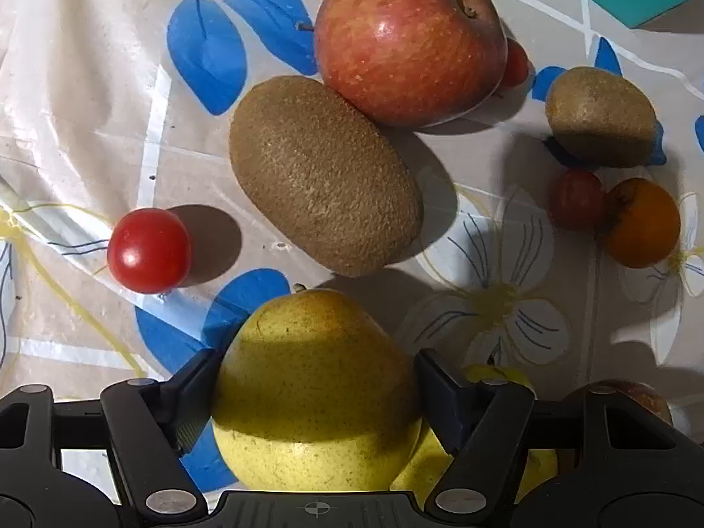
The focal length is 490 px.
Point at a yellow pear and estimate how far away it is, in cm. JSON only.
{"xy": [314, 398], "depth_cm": 10.9}
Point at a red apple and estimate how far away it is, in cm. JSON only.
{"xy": [406, 33], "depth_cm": 13.1}
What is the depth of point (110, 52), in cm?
15.9
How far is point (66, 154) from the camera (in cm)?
15.3
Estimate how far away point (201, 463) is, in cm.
16.0
